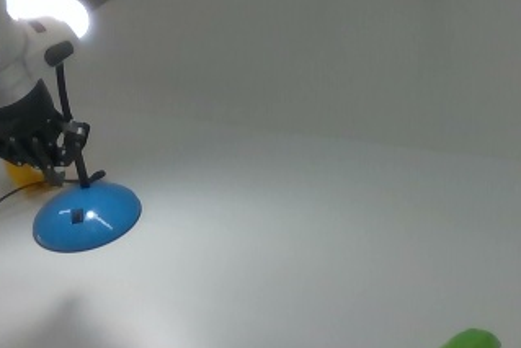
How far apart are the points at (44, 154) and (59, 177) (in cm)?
5.9
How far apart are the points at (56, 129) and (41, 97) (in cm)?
4.7
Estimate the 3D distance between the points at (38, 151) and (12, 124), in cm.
7.3
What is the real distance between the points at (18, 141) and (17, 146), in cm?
1.0
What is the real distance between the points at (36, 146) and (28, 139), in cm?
1.2
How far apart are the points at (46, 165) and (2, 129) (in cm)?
10.1
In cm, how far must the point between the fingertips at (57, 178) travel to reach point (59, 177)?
1.8
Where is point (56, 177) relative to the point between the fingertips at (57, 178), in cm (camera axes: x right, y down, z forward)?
0.3, -0.2, -2.1
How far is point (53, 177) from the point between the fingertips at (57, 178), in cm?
2.3
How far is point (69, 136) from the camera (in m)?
1.085
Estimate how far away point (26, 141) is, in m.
1.088
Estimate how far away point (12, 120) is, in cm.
101.8
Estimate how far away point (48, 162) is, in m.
1.117
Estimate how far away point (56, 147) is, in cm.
112.6
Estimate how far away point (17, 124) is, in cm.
102.6
